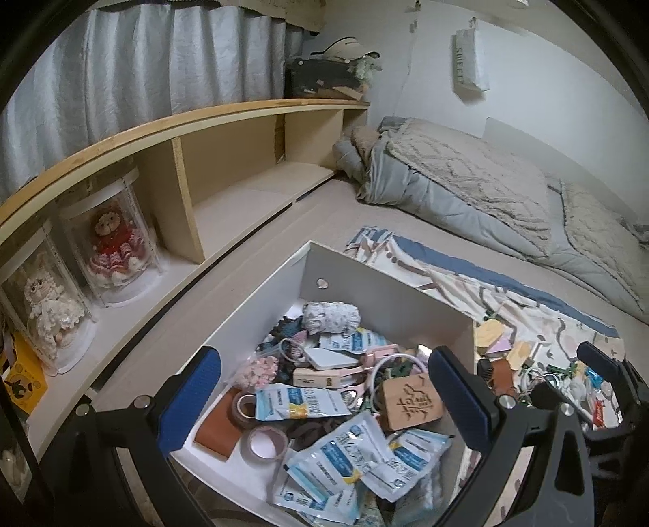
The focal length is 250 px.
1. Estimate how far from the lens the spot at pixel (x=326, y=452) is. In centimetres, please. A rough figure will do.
19 cm
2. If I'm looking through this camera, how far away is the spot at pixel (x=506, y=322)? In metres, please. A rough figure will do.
0.42 m
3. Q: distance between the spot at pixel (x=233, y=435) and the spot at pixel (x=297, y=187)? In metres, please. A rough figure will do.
0.70 m
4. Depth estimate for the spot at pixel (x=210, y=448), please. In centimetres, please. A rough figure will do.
20 cm
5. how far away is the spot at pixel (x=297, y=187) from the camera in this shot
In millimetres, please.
749 mm
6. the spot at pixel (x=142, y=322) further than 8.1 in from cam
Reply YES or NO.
YES
